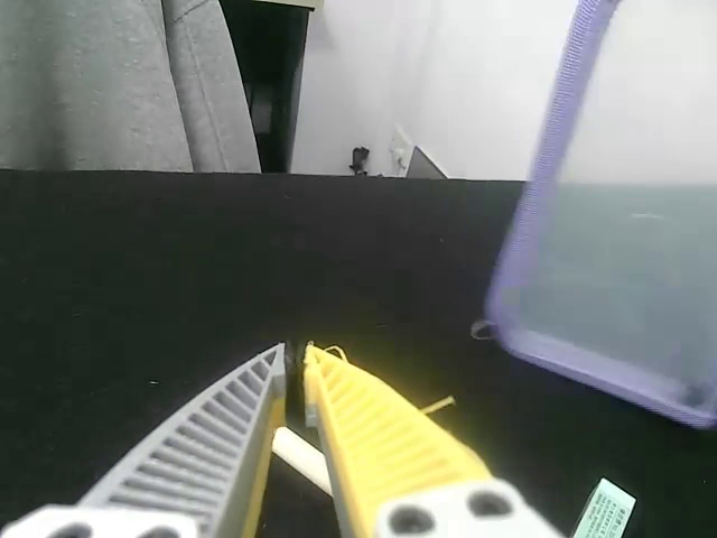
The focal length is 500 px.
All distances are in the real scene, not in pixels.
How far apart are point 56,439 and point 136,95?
0.337 m

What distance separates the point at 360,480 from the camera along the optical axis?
0.282 feet

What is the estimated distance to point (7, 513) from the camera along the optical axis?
0.750ft

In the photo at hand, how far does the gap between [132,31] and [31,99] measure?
108 mm

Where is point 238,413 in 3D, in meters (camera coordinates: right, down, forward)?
(-0.025, 0.029, 0.103)

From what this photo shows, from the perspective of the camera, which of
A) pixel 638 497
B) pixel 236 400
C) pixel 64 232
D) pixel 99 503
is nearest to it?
pixel 99 503

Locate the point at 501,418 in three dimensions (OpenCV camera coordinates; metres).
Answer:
(0.082, 0.085, 0.292)

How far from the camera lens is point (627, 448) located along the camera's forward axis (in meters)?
0.276

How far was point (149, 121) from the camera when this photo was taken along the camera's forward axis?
0.493 metres

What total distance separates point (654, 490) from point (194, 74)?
1.679 feet

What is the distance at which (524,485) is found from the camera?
9.98 inches

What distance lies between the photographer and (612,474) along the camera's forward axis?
0.858 ft

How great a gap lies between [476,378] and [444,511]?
255 millimetres

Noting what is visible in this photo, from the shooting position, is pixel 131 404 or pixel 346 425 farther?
pixel 131 404

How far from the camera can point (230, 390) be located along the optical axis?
11.3cm

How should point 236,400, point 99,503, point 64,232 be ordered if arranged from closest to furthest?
point 99,503 < point 236,400 < point 64,232

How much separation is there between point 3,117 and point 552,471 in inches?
20.31

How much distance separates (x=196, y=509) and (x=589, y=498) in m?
0.233

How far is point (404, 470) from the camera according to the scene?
8.7 centimetres

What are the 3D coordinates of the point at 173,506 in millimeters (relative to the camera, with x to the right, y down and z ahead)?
(-29, 36, 78)

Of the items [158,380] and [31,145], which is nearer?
[158,380]

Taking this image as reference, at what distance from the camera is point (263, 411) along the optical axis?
108mm

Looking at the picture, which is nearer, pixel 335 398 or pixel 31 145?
pixel 335 398
